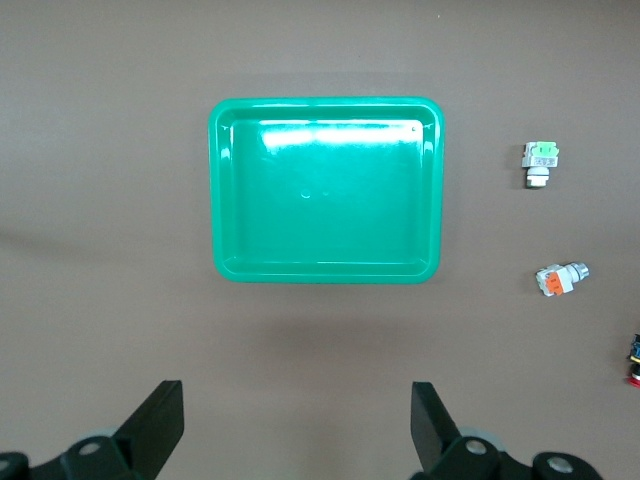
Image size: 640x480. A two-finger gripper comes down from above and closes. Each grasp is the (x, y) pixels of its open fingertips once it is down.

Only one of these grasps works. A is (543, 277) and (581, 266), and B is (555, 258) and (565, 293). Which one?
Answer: B

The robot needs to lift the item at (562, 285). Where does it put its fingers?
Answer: [[552, 251], [568, 299]]

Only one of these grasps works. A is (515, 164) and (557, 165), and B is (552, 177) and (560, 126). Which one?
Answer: A

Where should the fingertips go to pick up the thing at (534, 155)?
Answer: [[511, 163], [562, 163]]

